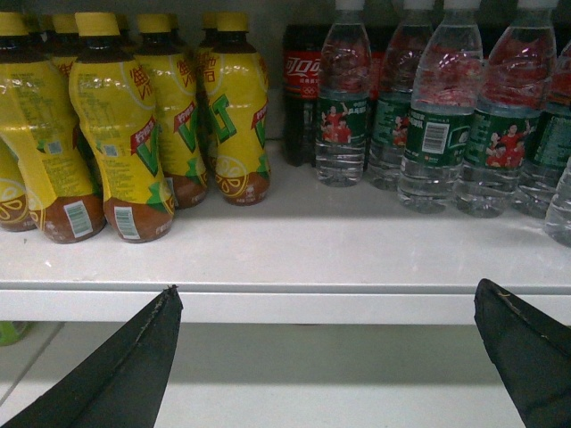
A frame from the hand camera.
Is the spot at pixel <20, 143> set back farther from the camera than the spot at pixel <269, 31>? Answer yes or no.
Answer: No
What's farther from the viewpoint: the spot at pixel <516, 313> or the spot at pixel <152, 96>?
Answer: spot at pixel <152, 96>
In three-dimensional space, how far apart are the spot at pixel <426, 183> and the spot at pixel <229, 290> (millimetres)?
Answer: 244
